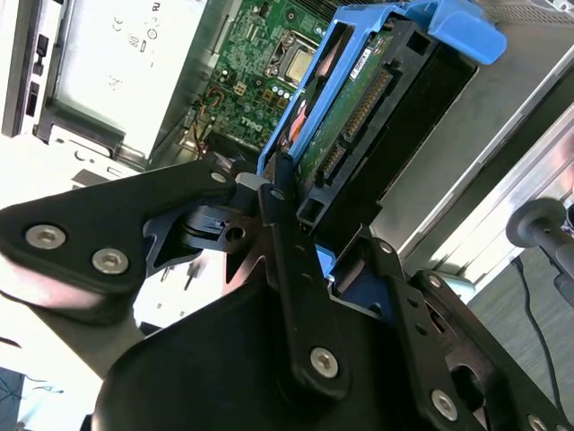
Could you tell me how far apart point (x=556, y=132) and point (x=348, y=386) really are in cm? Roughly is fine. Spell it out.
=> fifty-two centimetres
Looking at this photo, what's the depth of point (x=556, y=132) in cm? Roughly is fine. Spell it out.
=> forty-four centimetres
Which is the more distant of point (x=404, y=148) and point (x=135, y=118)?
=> point (x=135, y=118)
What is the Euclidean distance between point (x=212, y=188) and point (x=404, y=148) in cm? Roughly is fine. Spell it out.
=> seven centimetres
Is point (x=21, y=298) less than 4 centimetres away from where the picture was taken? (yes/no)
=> no
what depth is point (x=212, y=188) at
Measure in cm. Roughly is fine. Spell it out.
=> eleven centimetres
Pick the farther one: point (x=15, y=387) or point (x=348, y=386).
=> point (x=15, y=387)
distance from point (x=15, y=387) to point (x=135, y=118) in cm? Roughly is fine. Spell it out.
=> two hundred twenty-four centimetres
